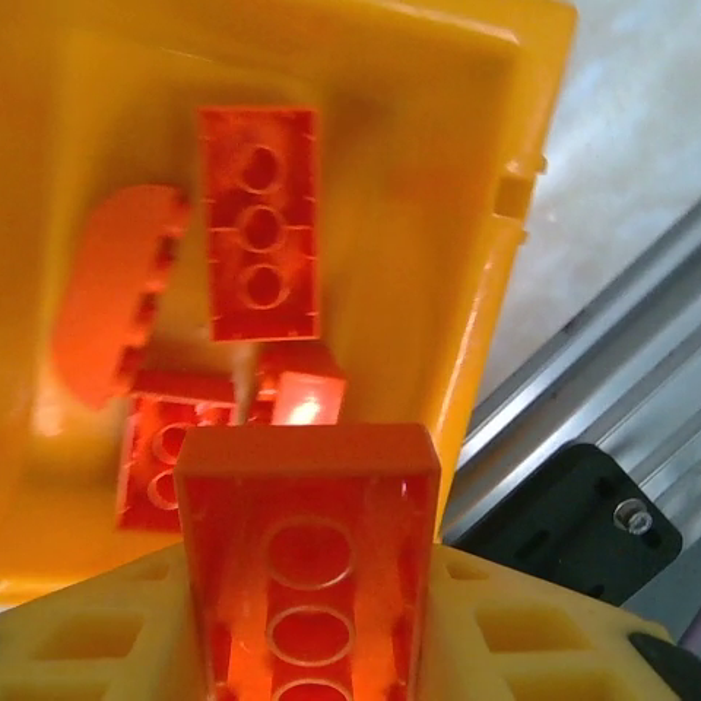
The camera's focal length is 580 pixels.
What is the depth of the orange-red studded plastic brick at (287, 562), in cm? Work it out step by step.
Actual size ~ 2.9 cm
Opposite edges: (189, 562), (428, 562)
Apparent size = 428 - 189 = 239 px
Distance = focal length * actual size / apparent size = 580 * 2.9 / 239 = 7.0 cm
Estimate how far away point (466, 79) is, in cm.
11.9
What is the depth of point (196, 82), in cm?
16.5
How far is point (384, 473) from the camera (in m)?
0.066
